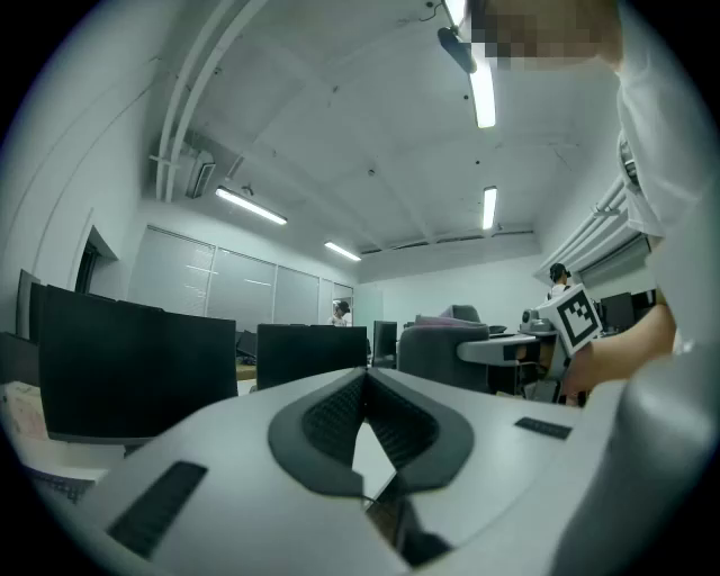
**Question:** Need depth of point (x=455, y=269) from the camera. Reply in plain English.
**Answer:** It's 4.06 meters away.

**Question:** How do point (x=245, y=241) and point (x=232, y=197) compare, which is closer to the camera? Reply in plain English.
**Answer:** Point (x=232, y=197), by the look of it.

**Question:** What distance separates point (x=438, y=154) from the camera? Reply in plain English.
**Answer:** Around 2.03 meters.

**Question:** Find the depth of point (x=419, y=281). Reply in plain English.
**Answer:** The camera is 4.49 meters from point (x=419, y=281).

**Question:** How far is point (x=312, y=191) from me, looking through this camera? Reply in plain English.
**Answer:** 2.78 meters from the camera.

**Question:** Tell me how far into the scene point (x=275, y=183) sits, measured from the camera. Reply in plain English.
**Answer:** 2.67 meters from the camera.

